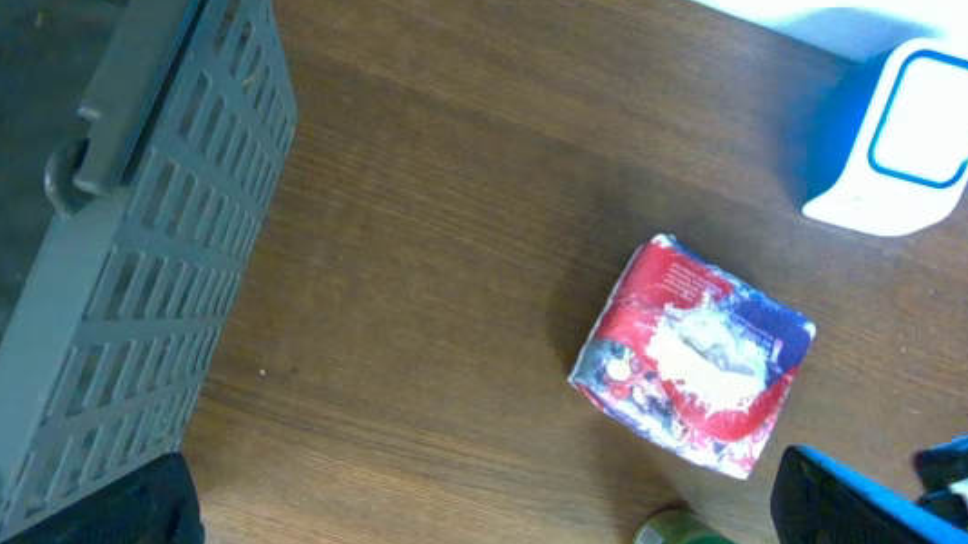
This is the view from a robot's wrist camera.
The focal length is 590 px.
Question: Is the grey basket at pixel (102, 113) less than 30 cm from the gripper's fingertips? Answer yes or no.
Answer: Yes.

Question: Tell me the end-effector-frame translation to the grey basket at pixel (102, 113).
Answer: 11.1 cm to the left, 4.1 cm up, 9.9 cm forward.

